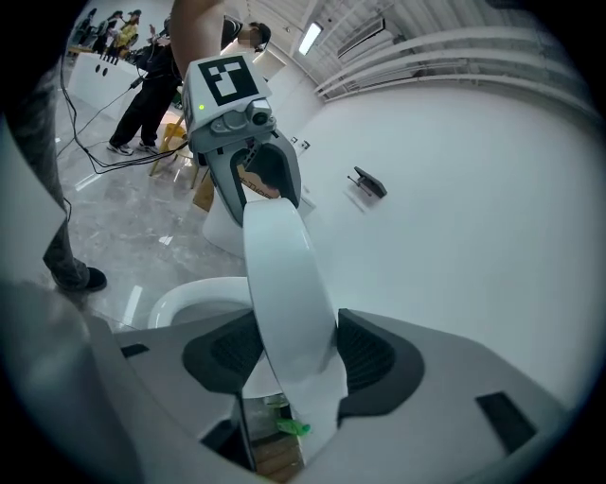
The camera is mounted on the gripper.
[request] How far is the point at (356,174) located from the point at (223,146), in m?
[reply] Around 1.102 meters.
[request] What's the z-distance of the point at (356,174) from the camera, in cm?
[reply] Around 101.5 centimeters.
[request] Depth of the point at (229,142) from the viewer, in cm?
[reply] Around 13.3 centimeters.
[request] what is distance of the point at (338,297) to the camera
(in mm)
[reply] Around 694 millimeters.
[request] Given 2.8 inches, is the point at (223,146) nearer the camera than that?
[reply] No.
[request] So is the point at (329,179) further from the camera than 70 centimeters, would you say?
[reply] Yes.
